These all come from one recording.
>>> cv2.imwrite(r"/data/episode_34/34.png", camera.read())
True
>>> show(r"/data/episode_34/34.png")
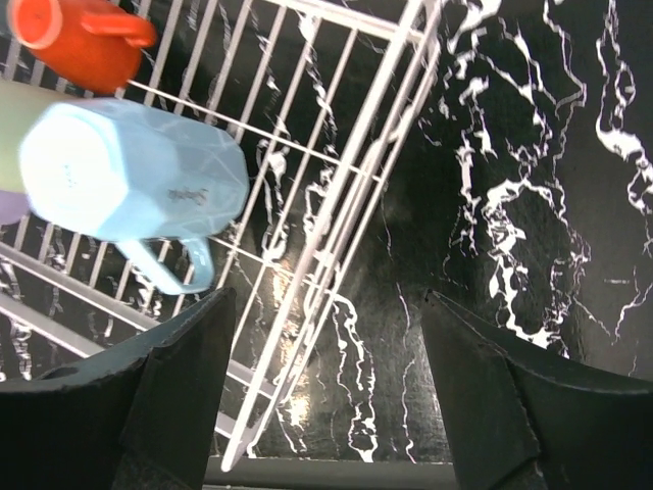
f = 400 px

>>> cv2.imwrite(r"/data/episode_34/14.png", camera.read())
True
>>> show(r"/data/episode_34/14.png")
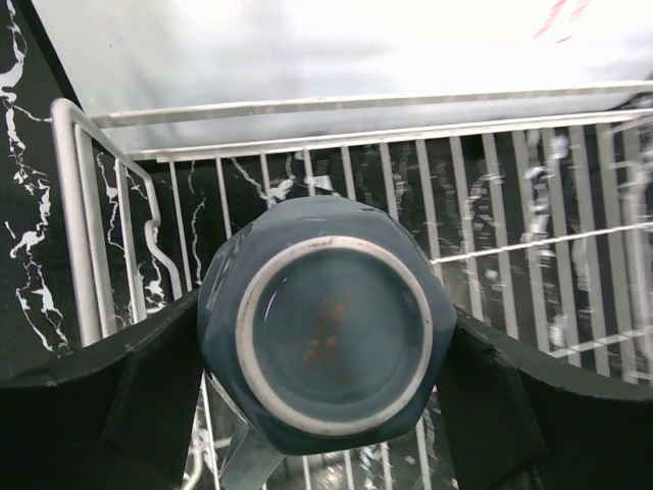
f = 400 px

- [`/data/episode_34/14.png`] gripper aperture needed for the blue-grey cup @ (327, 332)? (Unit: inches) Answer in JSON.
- {"estimate_in": 2.3}
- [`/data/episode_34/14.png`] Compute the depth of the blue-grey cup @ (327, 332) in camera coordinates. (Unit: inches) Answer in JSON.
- {"estimate_in": 3.6}
